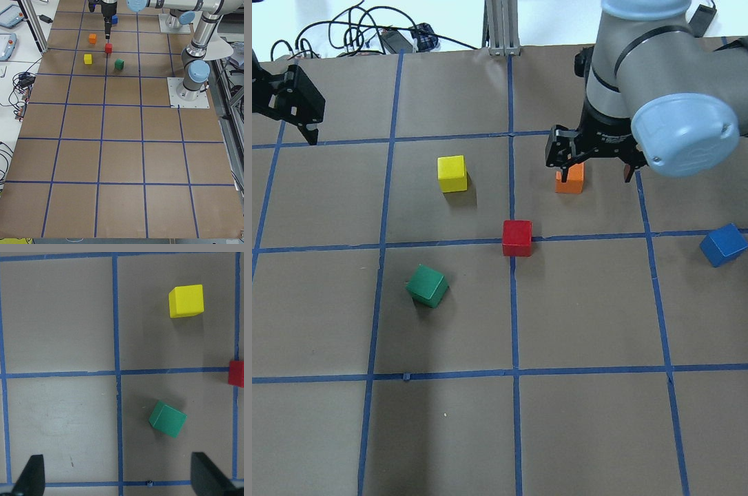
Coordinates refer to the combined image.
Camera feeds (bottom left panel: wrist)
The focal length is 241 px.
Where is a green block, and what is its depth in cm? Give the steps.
Position in the image: (167, 419)
Edge pixels: (152, 412), (181, 426)
Size in pixels = sqrt((181 - 152)^2 + (426 - 412)^2) = 32 px
Physical size: about 6.2 cm
Depth = focal length * physical size / size in pixels = 241 * 6.2 / 32 = 46.7 cm
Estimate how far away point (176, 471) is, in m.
0.510
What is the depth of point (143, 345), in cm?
49.3
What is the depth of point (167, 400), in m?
0.500
